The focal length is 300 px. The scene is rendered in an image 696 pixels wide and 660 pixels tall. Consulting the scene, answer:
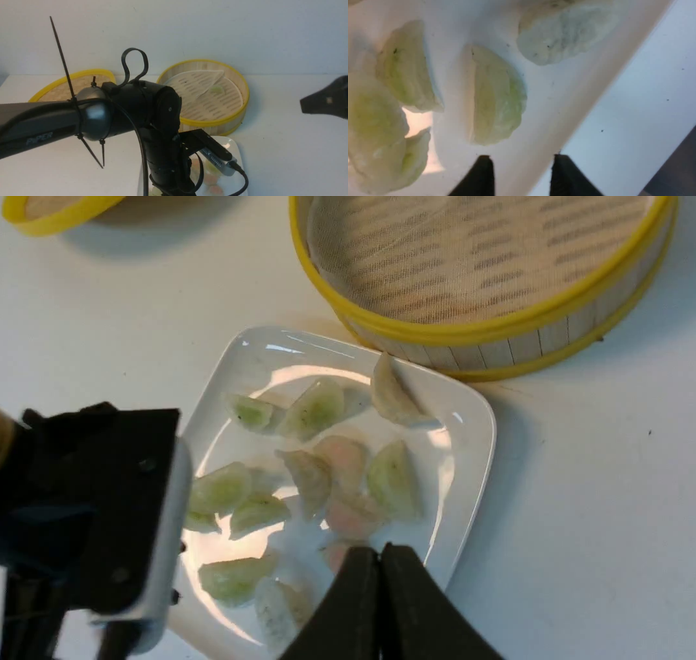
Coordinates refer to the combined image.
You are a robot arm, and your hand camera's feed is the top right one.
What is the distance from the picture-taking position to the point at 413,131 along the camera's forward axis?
16.7 centimetres

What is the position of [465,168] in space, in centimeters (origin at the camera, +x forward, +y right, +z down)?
(18.3, -3.4, 4.3)

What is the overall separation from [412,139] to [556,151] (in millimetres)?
86

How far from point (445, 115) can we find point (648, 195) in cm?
22.4

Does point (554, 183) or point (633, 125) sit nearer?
point (554, 183)

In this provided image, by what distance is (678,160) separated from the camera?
28.8cm

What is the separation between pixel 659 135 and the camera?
222mm

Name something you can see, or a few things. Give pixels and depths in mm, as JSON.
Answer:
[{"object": "green dumpling", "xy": [495, 95], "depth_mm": 154}]

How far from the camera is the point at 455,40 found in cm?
15.6

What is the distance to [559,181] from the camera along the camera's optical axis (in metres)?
0.099

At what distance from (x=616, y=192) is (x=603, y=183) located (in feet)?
0.050

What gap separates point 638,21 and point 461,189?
0.138m

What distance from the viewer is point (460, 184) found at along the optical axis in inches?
3.58

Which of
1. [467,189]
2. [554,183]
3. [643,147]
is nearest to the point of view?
[467,189]

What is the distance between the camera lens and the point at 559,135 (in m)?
0.187

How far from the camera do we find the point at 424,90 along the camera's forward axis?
0.151 meters

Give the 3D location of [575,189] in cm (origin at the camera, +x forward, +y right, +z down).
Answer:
(8.8, 1.6, 2.7)

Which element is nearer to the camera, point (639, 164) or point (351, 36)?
point (351, 36)
